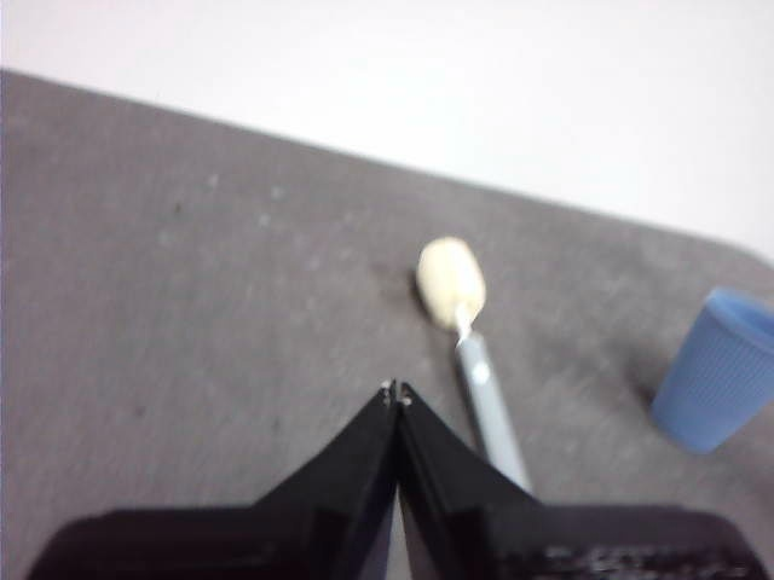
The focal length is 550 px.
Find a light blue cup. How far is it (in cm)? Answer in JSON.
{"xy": [718, 383], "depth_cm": 41.0}
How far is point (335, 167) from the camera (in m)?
0.721
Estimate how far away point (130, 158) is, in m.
0.547
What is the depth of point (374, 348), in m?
0.409
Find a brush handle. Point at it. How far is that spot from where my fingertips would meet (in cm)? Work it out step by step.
Where the fingertips would meet: at (395, 401), depth: about 13.3 cm
Brush handle: at (496, 429), depth: about 35.2 cm
Ahead = object depth - fingertip depth = 35.2 - 13.3 = 21.9 cm
Right of the fingertips: about 6.4 cm
Down from the fingertips: about 6.2 cm
Distance = sqrt(ahead^2 + right^2 + down^2) = sqrt(21.9^2 + 6.4^2 + 6.2^2) = 23.6 cm
